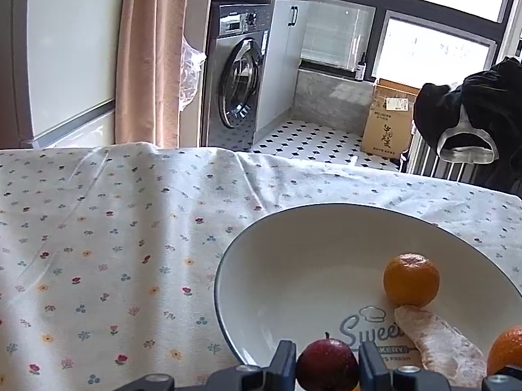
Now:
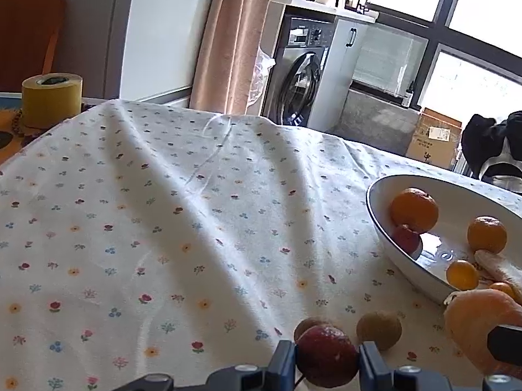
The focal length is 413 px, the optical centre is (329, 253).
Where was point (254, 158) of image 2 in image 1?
[116, 210]
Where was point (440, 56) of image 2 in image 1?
[390, 24]
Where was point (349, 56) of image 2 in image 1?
[293, 36]
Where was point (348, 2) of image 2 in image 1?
out of view
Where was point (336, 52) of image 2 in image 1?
[278, 34]
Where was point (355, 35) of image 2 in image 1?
[296, 13]
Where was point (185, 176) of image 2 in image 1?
[27, 259]
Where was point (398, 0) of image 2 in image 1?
out of view
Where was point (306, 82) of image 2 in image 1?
[248, 70]
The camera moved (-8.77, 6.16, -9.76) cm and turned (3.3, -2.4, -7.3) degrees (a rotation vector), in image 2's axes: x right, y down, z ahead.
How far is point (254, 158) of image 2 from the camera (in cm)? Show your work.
Match in image 1: (116, 210)
Lens distortion: too large to triangulate
Depth by eye: about 43.8 cm
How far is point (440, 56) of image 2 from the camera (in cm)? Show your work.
Match in image 1: (390, 24)
Lens distortion: too large to triangulate
Depth by eye: about 261.6 cm
